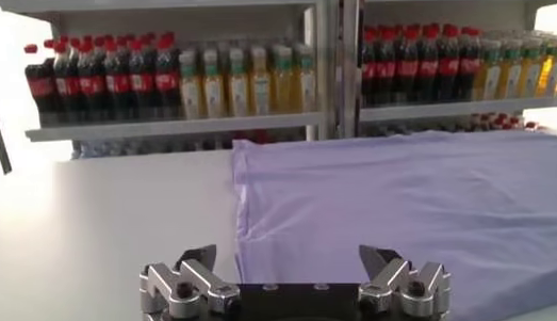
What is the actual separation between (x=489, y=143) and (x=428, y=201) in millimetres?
265

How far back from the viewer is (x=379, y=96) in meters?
1.171

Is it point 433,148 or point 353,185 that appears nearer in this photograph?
point 353,185

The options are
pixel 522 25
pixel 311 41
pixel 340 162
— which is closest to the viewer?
pixel 340 162

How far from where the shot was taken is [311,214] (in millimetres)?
378

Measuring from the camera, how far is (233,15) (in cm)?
133.8

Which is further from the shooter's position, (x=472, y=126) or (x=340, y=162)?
(x=472, y=126)

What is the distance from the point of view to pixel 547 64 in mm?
1215

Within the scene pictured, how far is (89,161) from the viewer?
1.776 feet

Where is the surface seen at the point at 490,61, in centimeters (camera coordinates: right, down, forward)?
(69.9, -32.6, 118.1)

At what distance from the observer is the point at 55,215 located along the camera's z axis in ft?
1.257

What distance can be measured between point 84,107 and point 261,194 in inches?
33.90

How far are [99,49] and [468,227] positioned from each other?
1.062 metres

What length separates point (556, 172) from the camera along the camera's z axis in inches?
18.54

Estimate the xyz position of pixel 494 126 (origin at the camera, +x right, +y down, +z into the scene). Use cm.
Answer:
(83.5, -13.1, 138.0)

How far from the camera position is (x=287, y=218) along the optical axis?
1.225ft

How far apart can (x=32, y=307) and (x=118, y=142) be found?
1.113 m

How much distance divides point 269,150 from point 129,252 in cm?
29.2

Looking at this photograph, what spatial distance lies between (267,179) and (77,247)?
0.764 ft

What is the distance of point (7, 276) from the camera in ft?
0.945

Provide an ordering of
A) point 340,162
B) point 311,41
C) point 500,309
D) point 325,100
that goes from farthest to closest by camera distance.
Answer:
point 311,41, point 325,100, point 340,162, point 500,309

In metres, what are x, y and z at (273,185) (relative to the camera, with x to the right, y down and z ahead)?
(-0.007, 0.031, 0.451)

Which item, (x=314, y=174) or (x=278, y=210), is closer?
(x=278, y=210)
